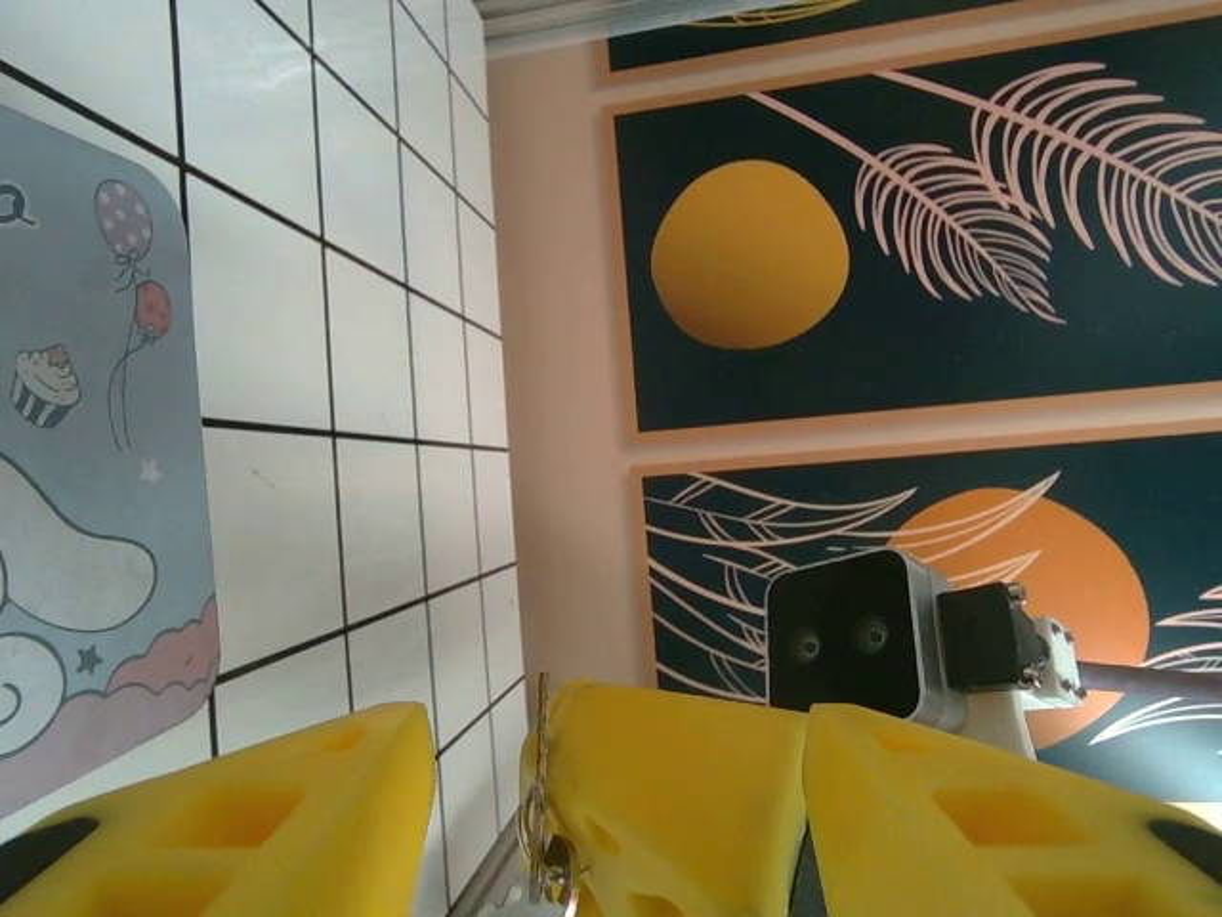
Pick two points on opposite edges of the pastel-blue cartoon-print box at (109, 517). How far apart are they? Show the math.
Actual span ~ 12.8 cm
Opposite edges: (109, 153), (109, 759)
Apparent span = 759 - 153 = 606 px
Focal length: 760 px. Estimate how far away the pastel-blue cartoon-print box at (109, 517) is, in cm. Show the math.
Distance = focal length * actual span / apparent span = 760 * 12.8 / 606 = 16.1 cm
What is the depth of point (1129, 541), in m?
0.632
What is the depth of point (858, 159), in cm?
68.5
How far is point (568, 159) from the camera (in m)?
0.733
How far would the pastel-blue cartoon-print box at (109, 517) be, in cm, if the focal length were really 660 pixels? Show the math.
Distance = focal length * actual span / apparent span = 660 * 12.8 / 606 = 13.9 cm
